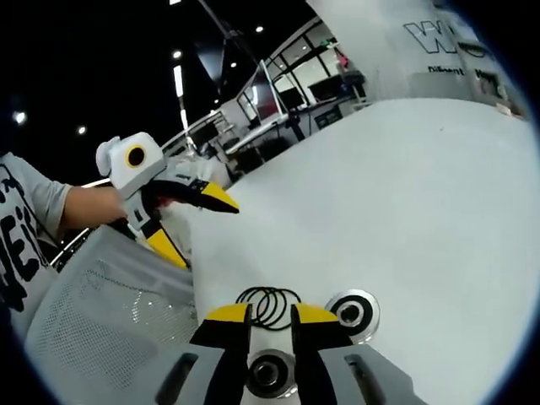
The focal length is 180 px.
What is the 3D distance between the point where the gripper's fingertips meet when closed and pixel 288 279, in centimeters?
4.8

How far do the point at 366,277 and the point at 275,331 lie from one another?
9.1cm

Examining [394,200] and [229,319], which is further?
[394,200]

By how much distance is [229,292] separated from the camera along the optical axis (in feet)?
0.646

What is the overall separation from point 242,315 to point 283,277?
0.098 meters

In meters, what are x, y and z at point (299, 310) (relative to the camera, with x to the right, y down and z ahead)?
(0.016, 0.056, 0.090)

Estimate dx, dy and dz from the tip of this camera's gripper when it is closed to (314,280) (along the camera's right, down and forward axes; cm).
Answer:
(3.5, 0.1, 3.1)

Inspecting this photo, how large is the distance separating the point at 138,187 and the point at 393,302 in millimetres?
280

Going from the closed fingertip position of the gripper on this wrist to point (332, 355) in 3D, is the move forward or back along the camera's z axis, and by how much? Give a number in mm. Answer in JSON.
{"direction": "back", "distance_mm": 76}

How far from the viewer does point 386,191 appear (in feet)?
0.628

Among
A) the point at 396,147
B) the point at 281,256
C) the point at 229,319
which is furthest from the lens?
the point at 396,147

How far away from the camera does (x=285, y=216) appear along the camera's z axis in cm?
26.6

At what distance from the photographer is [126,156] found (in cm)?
14.1

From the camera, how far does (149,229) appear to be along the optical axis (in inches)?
6.34

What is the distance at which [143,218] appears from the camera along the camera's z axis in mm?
164

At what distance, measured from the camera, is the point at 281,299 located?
156mm

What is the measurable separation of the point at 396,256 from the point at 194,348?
0.158 m

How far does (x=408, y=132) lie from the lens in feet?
0.890

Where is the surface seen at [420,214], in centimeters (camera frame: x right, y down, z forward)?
(15.3, 0.2, 13.8)

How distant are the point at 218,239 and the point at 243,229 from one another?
60mm

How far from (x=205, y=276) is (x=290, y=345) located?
0.577 feet

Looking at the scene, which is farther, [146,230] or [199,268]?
[199,268]

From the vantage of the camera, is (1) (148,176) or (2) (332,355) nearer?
(2) (332,355)

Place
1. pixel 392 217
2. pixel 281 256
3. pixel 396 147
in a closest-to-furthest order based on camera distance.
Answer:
pixel 392 217, pixel 281 256, pixel 396 147

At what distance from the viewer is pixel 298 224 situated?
9.25 inches

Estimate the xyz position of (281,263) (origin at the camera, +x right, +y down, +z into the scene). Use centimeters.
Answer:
(1.0, 5.7, 19.5)

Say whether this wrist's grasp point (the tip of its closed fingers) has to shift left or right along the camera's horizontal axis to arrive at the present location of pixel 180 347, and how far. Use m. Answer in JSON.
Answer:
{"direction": "left", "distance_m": 0.039}
